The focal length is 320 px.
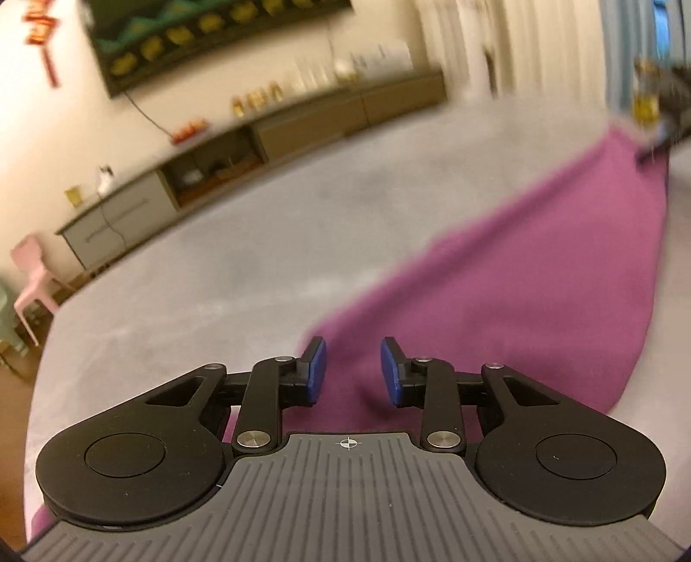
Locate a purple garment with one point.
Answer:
(518, 285)

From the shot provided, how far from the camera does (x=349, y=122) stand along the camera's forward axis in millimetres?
1558

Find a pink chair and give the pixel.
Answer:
(30,276)

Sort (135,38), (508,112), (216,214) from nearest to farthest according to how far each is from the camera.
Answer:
(216,214) < (508,112) < (135,38)

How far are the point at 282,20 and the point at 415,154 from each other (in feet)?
5.087

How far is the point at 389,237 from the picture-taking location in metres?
0.323

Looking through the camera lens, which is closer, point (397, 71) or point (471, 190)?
point (471, 190)

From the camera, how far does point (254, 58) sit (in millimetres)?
1471

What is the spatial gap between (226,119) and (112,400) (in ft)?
5.459

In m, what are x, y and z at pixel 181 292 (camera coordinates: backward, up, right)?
(-0.343, -0.023, -0.203)

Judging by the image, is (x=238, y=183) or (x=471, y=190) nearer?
(x=471, y=190)

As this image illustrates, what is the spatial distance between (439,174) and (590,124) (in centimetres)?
39.5

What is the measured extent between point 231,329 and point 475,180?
12.84 inches

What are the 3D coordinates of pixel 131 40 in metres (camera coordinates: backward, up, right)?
(-1.007, 1.169, -1.120)

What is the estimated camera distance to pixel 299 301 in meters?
0.283

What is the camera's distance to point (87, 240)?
47.11 inches

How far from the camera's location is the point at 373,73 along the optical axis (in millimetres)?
1696

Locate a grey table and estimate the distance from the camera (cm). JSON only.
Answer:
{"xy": [216, 268], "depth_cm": 36.2}

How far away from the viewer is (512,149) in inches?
16.69

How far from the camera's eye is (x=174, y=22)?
1074 mm
